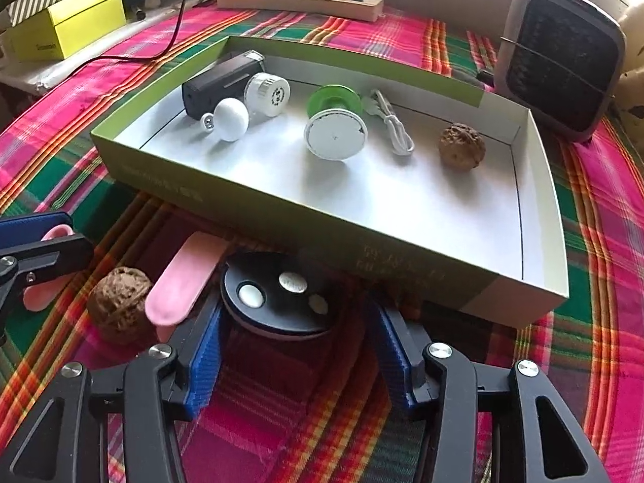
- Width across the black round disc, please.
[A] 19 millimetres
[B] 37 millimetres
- [B]
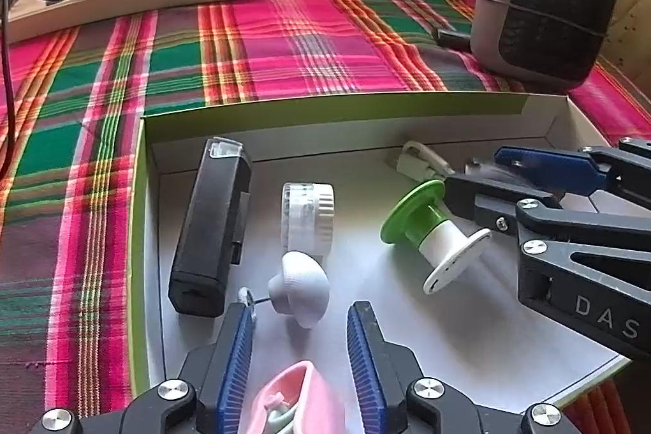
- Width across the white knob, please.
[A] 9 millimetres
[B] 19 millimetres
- [B]
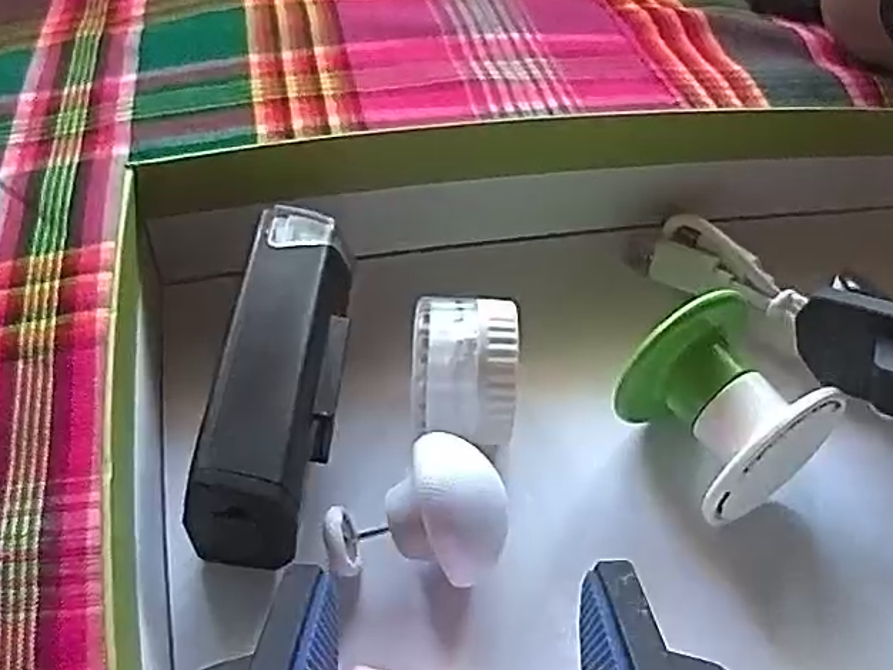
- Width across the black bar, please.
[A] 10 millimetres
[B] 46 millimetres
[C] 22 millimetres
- [C]
